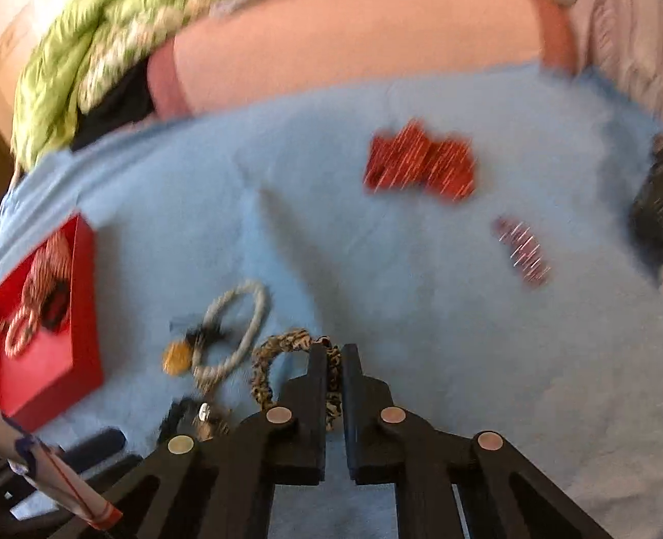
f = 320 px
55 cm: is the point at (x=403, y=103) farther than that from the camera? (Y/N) N.
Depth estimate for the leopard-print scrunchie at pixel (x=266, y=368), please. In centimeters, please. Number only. 16
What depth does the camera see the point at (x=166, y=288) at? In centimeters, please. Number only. 24
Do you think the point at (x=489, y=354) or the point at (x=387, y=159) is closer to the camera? point at (x=489, y=354)
